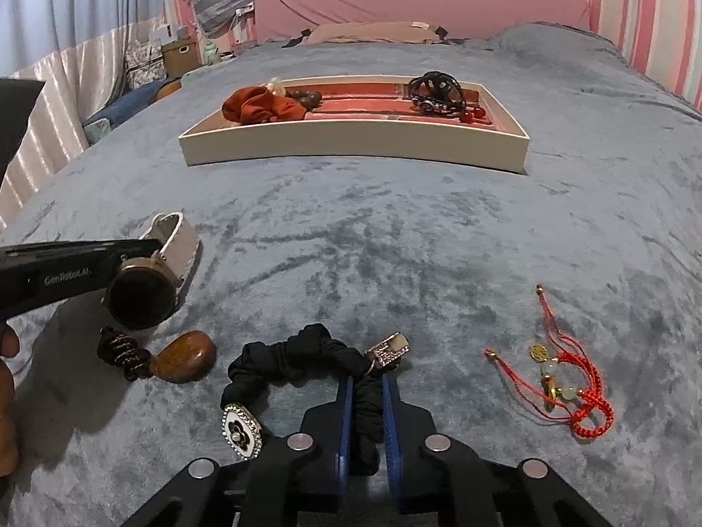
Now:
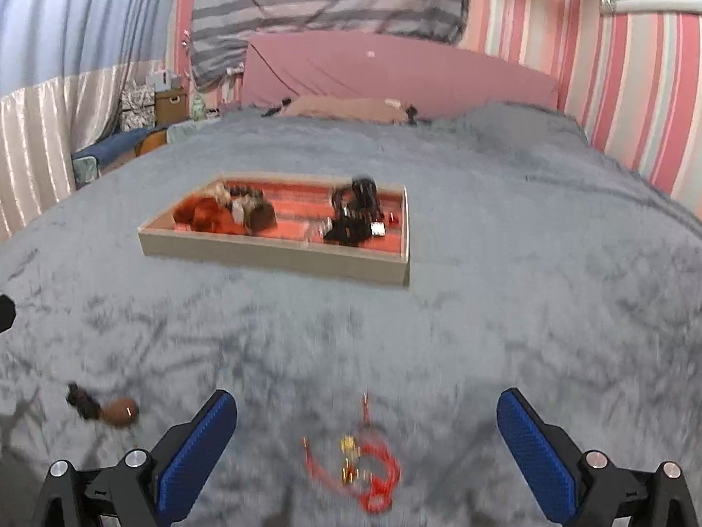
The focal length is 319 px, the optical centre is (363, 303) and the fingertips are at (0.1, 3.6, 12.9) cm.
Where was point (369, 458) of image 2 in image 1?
[566, 367]
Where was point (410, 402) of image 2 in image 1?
[585, 294]
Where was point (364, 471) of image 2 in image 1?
[565, 386]
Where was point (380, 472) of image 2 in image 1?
[581, 384]
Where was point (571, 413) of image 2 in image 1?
out of view
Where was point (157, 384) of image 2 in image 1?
[240, 305]
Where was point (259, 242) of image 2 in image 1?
[343, 119]
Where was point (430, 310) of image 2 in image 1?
[561, 197]
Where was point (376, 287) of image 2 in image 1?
[495, 172]
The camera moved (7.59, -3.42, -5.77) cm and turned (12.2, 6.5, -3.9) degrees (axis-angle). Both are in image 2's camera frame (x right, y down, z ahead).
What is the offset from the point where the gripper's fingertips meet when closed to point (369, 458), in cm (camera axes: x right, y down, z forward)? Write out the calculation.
Match in image 1: (566, 367)
Lens distortion: too large to triangulate
Estimated depth ≈ 18.5 cm
Right of the camera ≈ 0.4 cm
Down from the camera ≈ 9.8 cm
From the fingertips = (right, down, depth) - fingertips = (0.4, 9.8, 18.5) - (0.1, 3.6, 12.9) = (0.3, 6.2, 5.6) cm
Between the fingers? no
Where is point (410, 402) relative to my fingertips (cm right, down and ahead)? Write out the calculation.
Match in image 1: (585, 294)
Lens distortion: too large to triangulate
Estimated depth ≈ 22.0 cm
Right of the camera ≈ 3.4 cm
Down from the camera ≈ 7.1 cm
From the fingertips = (right, down, depth) - fingertips = (3.4, 7.1, 22.0) - (0.1, 3.6, 12.9) = (3.3, 3.5, 9.1) cm
Between the fingers? no
